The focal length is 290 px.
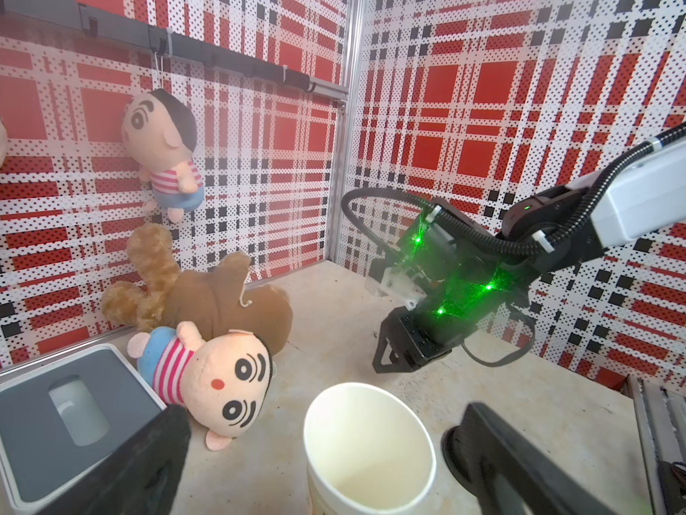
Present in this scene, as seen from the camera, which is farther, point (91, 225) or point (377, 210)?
point (377, 210)

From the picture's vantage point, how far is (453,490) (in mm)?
346

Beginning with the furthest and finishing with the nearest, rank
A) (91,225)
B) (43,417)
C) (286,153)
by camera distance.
(286,153)
(91,225)
(43,417)

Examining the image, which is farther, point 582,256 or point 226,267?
point 226,267

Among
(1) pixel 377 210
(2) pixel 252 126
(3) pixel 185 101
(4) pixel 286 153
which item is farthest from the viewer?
(1) pixel 377 210

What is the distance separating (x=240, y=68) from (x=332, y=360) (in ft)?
1.79

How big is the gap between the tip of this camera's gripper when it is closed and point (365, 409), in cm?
15.4

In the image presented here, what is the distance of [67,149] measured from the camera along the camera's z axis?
16.12 inches

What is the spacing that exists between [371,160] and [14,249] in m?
0.77

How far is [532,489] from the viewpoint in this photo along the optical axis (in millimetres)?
64

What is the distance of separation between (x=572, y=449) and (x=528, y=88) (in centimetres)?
59.3

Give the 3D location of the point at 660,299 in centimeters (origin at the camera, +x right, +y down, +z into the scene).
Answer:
(55.5, 6.9, 54.5)

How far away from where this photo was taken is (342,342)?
56.5cm

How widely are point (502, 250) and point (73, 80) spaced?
60.0cm

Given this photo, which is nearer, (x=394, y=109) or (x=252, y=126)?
(x=252, y=126)

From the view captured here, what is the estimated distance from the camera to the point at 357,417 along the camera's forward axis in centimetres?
23.5

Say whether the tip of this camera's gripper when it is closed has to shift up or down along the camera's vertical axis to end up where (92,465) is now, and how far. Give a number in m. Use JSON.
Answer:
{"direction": "down", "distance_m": 0.132}

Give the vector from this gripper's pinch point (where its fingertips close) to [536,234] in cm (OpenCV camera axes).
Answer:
(18.0, -6.9, 17.9)

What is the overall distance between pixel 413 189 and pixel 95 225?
27.73 inches

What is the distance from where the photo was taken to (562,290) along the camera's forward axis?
0.63 meters

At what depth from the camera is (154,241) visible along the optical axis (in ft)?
1.47

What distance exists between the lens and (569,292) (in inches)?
24.48

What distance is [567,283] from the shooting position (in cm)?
62.1

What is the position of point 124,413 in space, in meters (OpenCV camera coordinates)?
(-0.243, 0.162, 0.305)

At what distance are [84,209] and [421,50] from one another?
77.9 cm

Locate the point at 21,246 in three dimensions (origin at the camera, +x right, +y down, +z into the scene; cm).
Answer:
(-48.8, -1.5, 40.4)

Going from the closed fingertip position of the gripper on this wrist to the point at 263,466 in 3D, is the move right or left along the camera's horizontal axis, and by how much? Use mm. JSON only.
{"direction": "left", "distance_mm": 88}
